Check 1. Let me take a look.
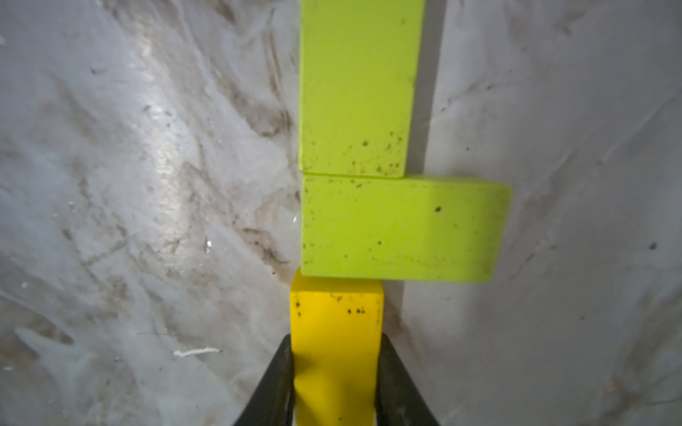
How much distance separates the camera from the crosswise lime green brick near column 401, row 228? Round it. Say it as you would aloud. three inches
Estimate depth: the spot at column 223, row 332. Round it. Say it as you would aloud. four inches
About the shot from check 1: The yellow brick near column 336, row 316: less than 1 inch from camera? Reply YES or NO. NO
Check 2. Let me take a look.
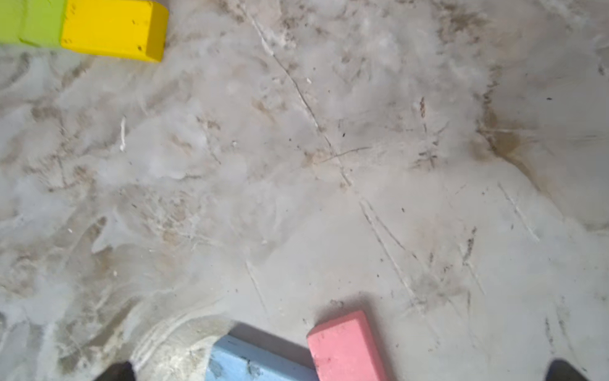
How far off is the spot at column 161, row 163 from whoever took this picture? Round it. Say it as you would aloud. ten inches
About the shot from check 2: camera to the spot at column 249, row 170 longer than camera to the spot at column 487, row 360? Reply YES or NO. YES
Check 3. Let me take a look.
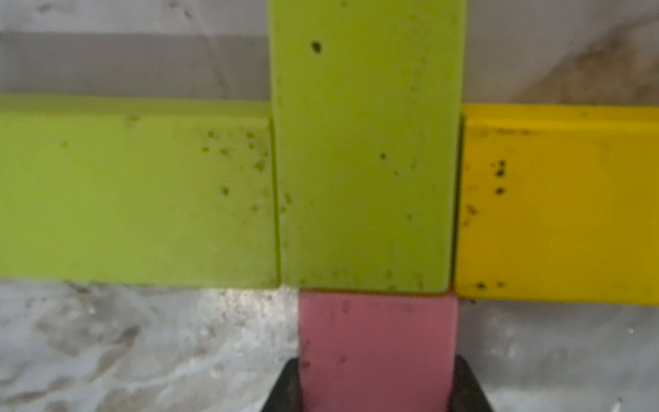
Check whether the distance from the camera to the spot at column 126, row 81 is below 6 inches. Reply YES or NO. YES
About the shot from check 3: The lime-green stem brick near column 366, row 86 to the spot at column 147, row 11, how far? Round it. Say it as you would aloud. two inches
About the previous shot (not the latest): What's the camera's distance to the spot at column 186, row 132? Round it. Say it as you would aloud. ten inches
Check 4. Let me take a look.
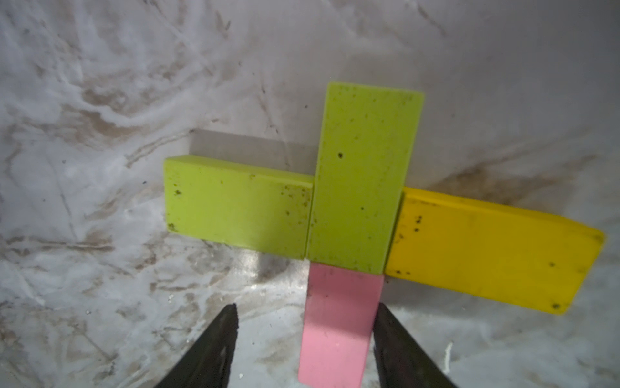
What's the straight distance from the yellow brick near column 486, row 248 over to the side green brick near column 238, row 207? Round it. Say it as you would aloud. three inches
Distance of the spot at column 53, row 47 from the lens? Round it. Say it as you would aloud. four inches
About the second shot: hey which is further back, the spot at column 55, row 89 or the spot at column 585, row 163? the spot at column 55, row 89
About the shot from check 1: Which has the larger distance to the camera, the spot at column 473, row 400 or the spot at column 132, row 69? the spot at column 473, row 400
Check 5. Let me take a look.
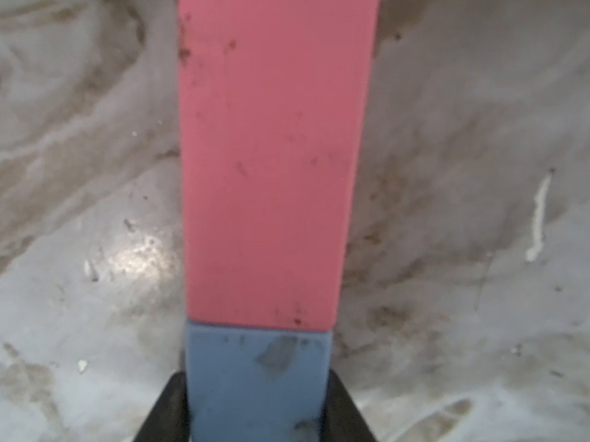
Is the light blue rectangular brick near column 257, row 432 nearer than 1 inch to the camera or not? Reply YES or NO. NO
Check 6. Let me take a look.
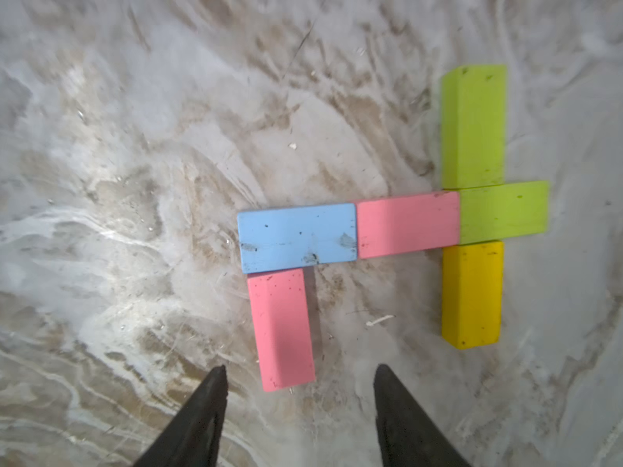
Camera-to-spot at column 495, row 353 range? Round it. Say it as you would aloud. seven inches
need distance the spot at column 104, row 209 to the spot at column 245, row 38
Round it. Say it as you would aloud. four inches
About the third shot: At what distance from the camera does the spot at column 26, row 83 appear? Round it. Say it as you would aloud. four inches
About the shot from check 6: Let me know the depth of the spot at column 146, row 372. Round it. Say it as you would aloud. six inches
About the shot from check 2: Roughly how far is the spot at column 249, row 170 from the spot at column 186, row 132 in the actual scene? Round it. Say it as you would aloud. two inches
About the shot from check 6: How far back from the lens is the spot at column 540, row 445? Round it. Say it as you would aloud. eight inches
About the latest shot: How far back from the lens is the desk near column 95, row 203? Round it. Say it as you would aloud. five inches
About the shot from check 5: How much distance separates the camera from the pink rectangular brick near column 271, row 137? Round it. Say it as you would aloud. two inches
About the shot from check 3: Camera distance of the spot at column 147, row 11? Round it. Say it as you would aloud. three inches
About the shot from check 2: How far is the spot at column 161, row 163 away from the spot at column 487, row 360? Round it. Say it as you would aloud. eight inches
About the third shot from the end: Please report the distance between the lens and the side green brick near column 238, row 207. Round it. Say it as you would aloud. three inches
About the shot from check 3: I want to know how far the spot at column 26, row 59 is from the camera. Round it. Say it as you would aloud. three inches
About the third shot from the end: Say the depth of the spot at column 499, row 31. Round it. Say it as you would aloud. three inches
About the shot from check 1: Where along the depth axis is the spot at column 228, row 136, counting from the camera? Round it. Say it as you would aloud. three inches
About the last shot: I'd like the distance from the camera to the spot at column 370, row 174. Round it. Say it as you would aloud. six inches
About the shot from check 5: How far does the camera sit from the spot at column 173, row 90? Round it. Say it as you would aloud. three inches
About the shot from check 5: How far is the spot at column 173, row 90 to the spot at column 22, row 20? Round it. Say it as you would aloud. one inch
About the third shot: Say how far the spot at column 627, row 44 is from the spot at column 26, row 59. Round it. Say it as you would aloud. four inches
